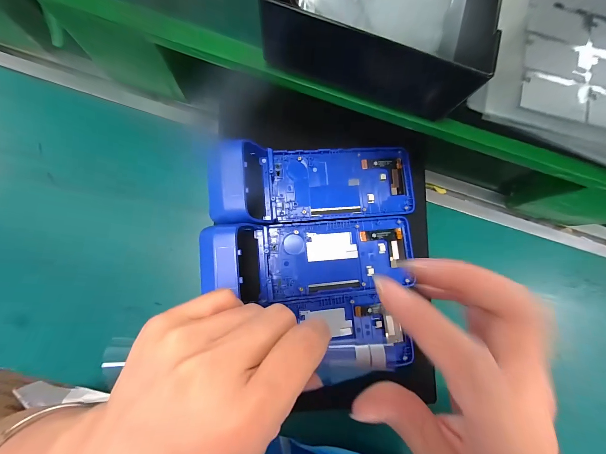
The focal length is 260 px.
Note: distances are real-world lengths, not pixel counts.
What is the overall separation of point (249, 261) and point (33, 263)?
18.87 inches

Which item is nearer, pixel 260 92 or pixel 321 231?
pixel 321 231

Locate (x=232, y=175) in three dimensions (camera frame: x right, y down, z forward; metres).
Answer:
(-0.064, -0.047, 0.235)

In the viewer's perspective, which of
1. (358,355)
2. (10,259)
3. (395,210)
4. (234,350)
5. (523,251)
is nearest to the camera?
(234,350)

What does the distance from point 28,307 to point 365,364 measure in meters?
0.62

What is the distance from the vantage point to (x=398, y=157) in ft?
1.00

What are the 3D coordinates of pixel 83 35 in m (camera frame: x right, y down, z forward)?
(-0.204, -0.178, 0.238)

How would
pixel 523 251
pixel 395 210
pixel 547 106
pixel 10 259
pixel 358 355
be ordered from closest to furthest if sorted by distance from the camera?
1. pixel 358 355
2. pixel 547 106
3. pixel 395 210
4. pixel 523 251
5. pixel 10 259

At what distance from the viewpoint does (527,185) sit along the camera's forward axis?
1.048 ft

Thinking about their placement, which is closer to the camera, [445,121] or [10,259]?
[445,121]

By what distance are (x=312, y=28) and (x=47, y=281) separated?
62.5 cm

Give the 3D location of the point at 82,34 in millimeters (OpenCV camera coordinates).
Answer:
(-203, -178, 237)

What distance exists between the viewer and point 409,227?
30.2cm

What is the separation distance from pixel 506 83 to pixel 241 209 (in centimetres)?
24.7

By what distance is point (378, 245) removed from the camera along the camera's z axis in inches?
11.56

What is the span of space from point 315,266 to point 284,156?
128 millimetres

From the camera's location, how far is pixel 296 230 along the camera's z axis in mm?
281

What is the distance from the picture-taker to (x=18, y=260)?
17.89 inches

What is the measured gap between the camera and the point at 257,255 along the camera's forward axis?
0.921 ft

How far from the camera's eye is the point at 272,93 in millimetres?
320

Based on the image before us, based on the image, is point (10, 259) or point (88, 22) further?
point (10, 259)

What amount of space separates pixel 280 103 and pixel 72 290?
0.56m

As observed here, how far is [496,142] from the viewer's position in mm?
227
